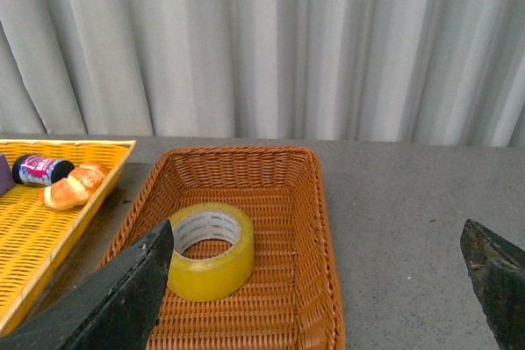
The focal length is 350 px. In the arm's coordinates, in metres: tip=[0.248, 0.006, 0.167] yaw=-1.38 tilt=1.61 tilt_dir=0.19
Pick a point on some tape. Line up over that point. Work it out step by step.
Tape: pixel (199, 280)
Going straight down, the gripper lands: below the image
Gap right in the image ≈ -0.097 m
Gap up in the image ≈ 0.179 m
Image right, in the arm's axes = (cos(yaw), sin(yaw)) = (cos(-1.38), sin(-1.38)) = (0.190, -0.982)
Image up, in the arm's axes = (-sin(yaw), cos(yaw)) = (0.982, 0.190)
Move = gap right × image right + gap up × image up = -0.097 × (0.190, -0.982) + 0.179 × (0.982, 0.190) = (0.157, 0.129) m
Goal = tip + move = (0.248, 0.006) + (0.157, 0.129) = (0.405, 0.135) m
Distance to move = √(0.157² + 0.129²) = 0.203 m
Lined up to begin with (within 0.02 m)? 0.203 ≥ 0.02, so no
